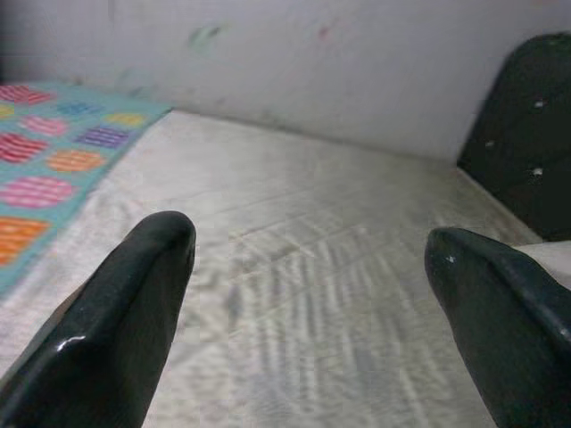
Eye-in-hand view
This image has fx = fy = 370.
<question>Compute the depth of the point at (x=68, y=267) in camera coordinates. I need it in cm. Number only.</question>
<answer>58.5</answer>
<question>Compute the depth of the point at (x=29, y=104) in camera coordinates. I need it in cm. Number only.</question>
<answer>107.2</answer>
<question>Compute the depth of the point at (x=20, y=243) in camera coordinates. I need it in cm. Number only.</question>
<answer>60.7</answer>
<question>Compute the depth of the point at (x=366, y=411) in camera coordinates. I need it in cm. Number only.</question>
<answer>47.4</answer>
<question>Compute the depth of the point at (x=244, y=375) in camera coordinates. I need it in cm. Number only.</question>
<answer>48.1</answer>
